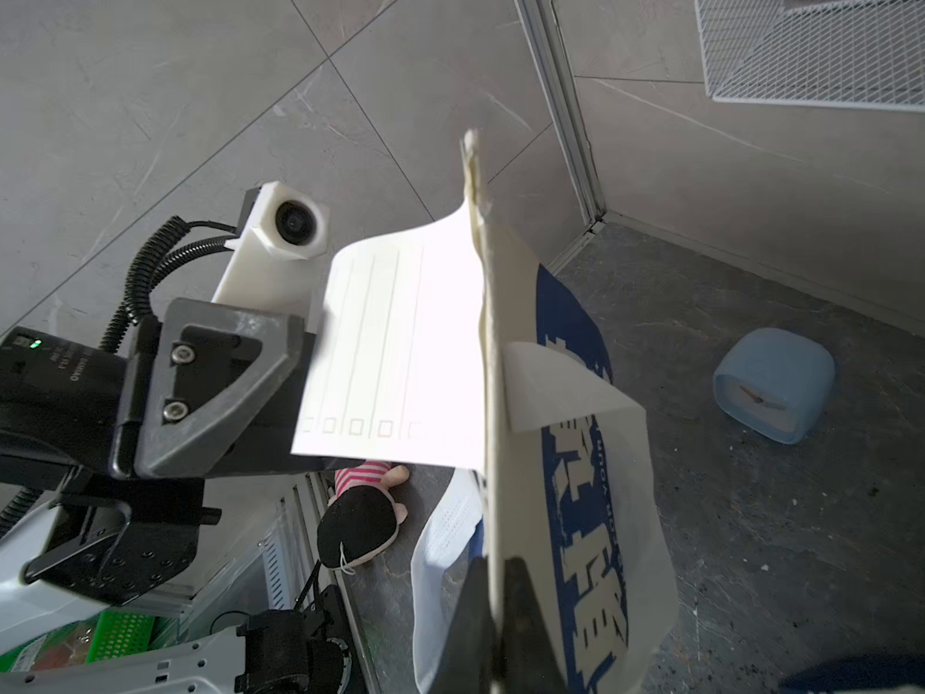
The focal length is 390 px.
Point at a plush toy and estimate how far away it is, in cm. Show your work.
Pixel: (363, 516)
Edges: (328, 504), (398, 527)
Apparent span = sqrt((398 - 328)**2 + (527 - 504)**2) = 74 px
Real span ~ 10.0 cm
Depth = focal length * real span / apparent span = 390 * 10.0 / 74 = 52.7 cm
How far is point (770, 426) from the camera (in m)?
0.408
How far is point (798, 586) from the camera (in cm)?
35.8
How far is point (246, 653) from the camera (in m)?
0.410
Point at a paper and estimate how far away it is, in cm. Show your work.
Pixel: (394, 402)
Edges: (387, 461), (408, 230)
Apparent span = sqrt((408 - 387)**2 + (461 - 230)**2) = 232 px
Real span ~ 6.9 cm
Depth = focal length * real span / apparent span = 390 * 6.9 / 232 = 11.6 cm
